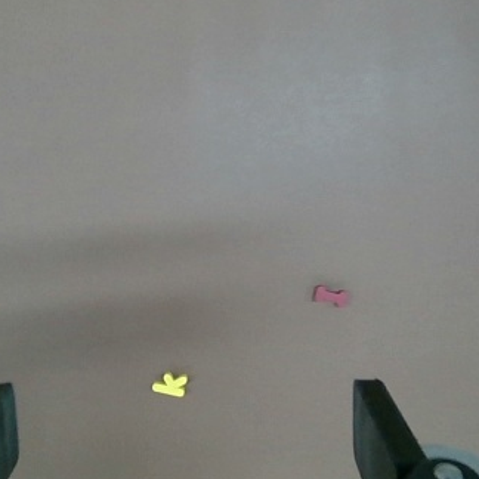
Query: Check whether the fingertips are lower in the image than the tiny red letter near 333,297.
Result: Yes.
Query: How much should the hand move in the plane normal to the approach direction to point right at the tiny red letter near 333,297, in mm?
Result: 125 millimetres right / 106 millimetres down.
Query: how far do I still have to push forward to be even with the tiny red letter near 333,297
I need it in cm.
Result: 40.5 centimetres.
